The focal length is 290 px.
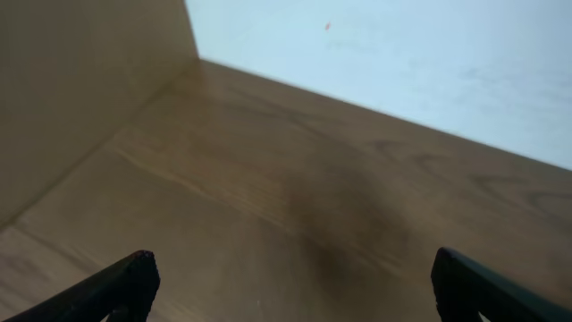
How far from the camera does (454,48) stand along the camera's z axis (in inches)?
20.05

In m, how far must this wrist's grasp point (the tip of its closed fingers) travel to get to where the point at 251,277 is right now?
0.375

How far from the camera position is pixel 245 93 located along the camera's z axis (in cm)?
69.7

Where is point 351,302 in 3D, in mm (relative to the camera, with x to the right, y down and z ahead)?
(92, 204, 419)

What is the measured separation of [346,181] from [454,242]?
0.671 feet

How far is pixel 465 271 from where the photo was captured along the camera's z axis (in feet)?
0.256

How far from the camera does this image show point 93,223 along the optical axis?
490 mm

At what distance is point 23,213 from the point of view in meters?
0.500

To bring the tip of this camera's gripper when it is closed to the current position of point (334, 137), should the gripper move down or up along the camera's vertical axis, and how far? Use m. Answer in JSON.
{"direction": "up", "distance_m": 0.085}

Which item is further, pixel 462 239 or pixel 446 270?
pixel 462 239

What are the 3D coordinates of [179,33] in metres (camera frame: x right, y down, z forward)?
(-0.263, -0.309, 0.696)

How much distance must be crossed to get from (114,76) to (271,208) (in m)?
0.416

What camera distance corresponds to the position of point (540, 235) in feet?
1.585

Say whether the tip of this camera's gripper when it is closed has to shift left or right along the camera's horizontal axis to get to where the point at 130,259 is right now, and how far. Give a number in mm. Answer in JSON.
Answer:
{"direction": "left", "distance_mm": 44}

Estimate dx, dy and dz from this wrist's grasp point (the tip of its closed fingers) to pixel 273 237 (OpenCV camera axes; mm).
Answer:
(-23, 91, 383)

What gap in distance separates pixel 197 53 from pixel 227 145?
0.338 metres

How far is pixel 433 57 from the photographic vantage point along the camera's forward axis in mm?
535

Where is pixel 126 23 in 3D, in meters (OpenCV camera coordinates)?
(-0.320, -0.272, 0.567)

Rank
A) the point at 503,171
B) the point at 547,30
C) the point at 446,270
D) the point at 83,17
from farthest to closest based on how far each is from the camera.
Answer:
the point at 503,171 > the point at 83,17 > the point at 547,30 > the point at 446,270

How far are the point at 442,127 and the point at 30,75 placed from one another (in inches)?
30.05

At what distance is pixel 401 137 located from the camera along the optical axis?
0.615 meters

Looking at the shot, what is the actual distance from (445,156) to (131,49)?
0.679m

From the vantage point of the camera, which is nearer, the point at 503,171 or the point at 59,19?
the point at 59,19

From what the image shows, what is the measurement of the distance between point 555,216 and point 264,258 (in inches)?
20.27

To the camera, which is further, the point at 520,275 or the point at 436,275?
the point at 520,275

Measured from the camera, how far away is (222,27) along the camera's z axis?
693mm

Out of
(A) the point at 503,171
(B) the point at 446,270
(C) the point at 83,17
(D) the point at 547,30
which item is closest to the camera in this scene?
(B) the point at 446,270
